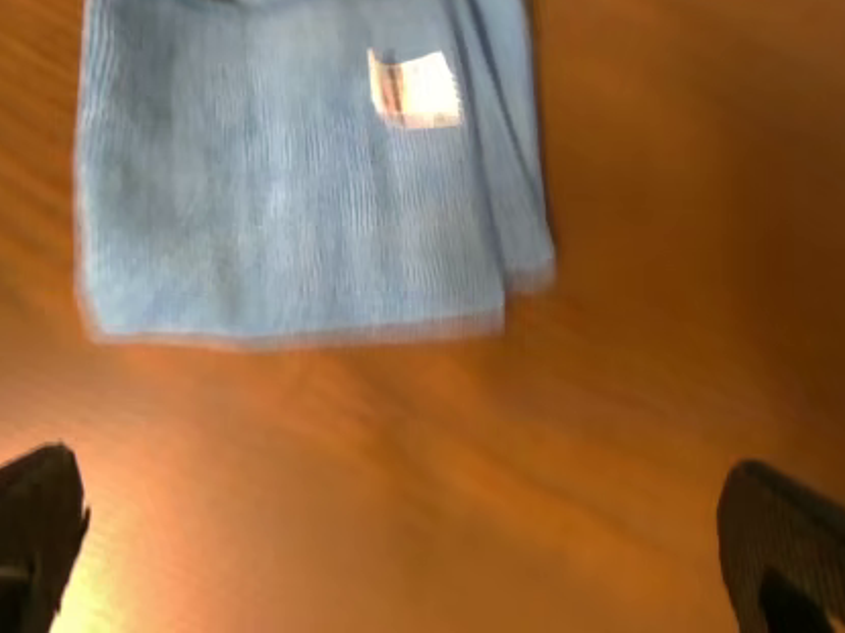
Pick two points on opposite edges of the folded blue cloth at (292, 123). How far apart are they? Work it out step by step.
True size ≈ 17.6 cm
Edges: (78, 123), (536, 123)
Size in pixels = 536 − 78 = 458 px
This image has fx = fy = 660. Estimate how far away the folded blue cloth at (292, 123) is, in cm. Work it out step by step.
Depth = focal length × true size ÷ size in pixels = 660 × 17.6 ÷ 458 = 25.4 cm
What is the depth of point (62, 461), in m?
0.090
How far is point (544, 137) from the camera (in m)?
0.269
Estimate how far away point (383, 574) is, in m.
0.239
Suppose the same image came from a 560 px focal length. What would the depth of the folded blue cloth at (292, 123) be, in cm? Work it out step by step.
Depth = focal length × true size ÷ size in pixels = 560 × 17.6 ÷ 458 = 21.5 cm
